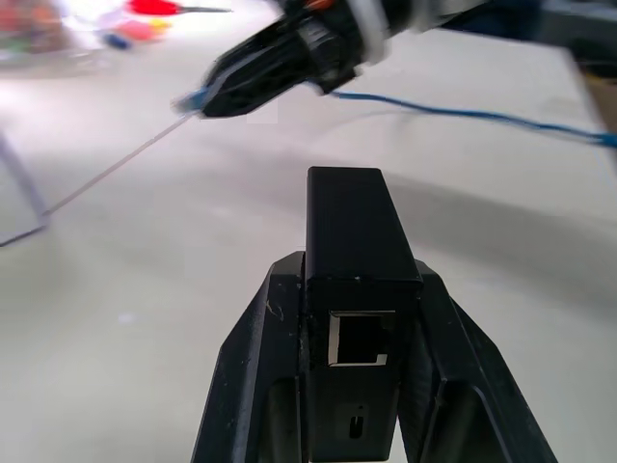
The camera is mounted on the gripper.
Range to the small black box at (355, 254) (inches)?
About 3 in
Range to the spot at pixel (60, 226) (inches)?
About 9 in
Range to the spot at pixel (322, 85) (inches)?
About 8 in
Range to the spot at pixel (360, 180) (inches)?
About 4 in
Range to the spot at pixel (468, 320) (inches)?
About 3 in
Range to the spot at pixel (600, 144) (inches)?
About 14 in
